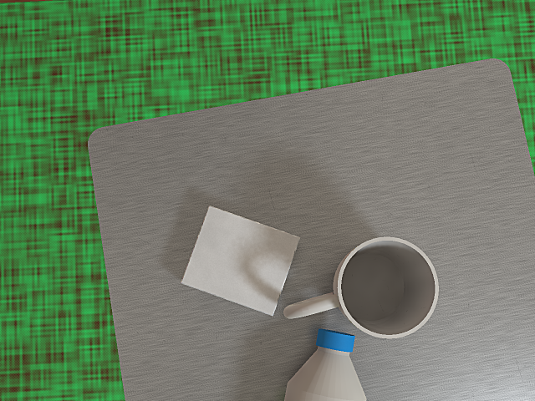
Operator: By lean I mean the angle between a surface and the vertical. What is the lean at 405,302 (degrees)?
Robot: 7
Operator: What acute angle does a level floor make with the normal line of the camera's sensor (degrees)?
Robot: 83
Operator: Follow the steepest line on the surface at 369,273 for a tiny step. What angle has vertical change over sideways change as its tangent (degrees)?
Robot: 0
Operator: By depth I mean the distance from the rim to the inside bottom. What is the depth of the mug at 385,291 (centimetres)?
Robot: 9.1
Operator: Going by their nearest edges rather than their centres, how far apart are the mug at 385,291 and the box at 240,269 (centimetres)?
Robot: 1.4
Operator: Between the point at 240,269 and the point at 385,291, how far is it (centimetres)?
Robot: 12.7
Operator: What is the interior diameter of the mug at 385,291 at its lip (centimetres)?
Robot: 6.8
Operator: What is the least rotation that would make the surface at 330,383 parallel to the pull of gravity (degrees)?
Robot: 58
